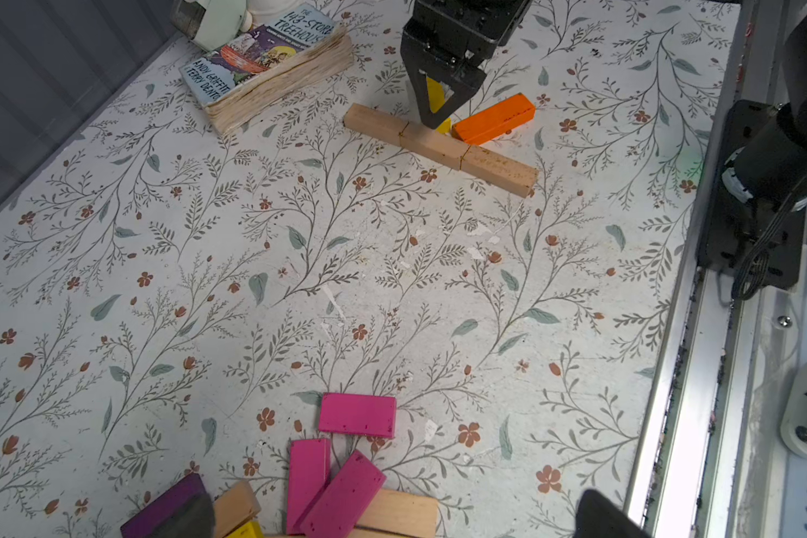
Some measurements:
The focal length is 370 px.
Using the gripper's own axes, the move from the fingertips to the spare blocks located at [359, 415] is 1.0 in to the left, 4.6 in down and 6.2 in forward.
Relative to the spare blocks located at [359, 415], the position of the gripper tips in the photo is lower.
